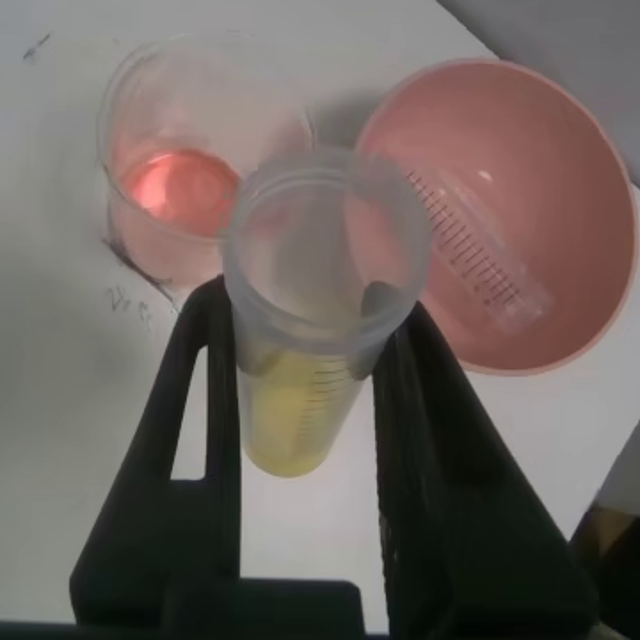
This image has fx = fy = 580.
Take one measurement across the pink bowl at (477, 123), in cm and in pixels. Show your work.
Actual size ≈ 14.7 cm
Opposite edges: (451, 62), (575, 355)
Size in pixels = √((575 - 451)² + (355 - 62)²) = 318 px
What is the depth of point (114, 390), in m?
0.290
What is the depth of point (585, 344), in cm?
26.1
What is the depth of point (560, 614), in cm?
6.4
